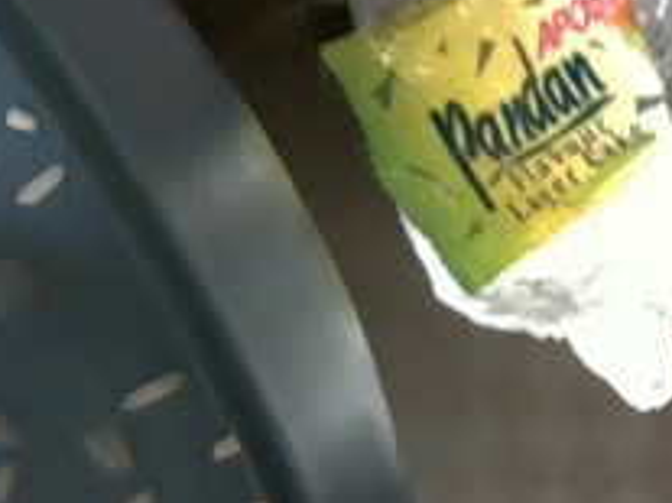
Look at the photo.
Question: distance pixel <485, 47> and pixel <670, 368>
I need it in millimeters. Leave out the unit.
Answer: 87

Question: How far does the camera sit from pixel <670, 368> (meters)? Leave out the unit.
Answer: 0.241

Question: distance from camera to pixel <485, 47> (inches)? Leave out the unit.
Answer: 8.5

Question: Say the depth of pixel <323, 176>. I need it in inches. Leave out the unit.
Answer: 9.6

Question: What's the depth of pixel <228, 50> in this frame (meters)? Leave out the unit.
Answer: 0.245

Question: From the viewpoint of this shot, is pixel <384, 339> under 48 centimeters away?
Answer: yep

